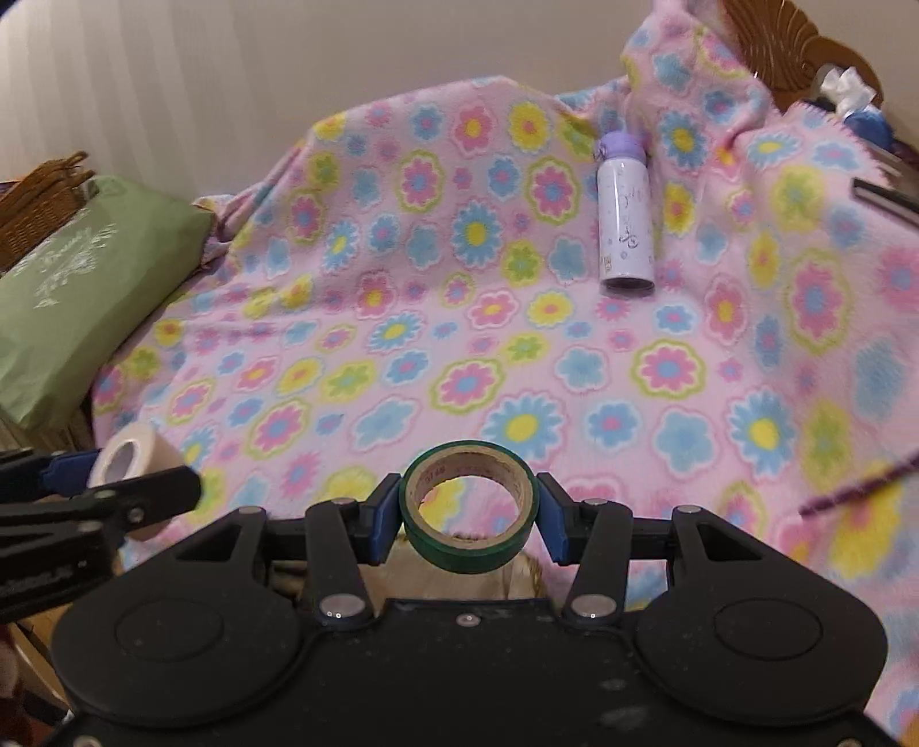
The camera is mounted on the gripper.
<question>the depth at the green tape roll in millimetres?</question>
<answer>137</answer>
<question>Let's figure out how wide the green tape roll is. Measure in millimetres.</question>
<answer>39</answer>
